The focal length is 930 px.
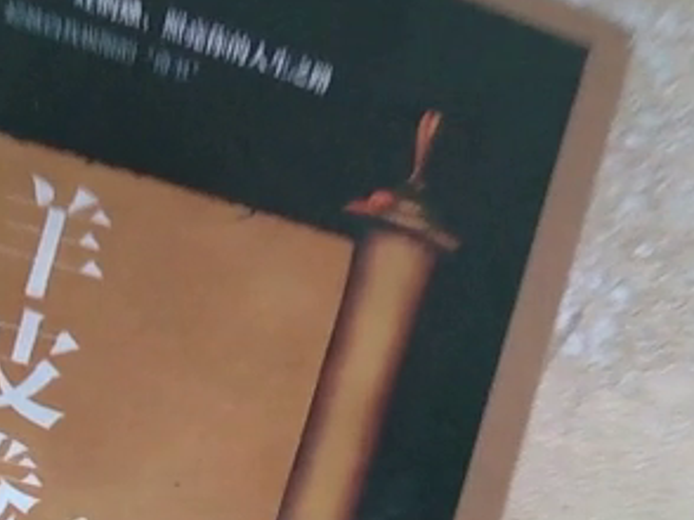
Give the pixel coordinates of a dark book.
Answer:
(12, 336)

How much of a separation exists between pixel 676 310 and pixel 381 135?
0.066 meters

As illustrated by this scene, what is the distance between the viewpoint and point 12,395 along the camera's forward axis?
0.141 meters

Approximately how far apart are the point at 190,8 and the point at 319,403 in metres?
0.067

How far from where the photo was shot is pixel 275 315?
15.3 cm

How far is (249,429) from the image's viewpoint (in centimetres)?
15.2

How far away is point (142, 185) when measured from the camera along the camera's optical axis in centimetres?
14.6

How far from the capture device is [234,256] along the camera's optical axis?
15.0 cm

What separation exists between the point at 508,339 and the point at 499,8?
57mm

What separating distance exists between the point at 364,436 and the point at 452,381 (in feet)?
0.060

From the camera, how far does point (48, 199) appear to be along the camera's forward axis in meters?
0.141

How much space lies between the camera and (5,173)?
5.48 inches

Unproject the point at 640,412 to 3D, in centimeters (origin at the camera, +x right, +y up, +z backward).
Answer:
(5.4, -2.8, -17.4)

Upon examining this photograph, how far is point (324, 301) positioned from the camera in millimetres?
155

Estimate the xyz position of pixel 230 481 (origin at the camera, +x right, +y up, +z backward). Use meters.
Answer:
(-0.020, -0.037, -0.152)
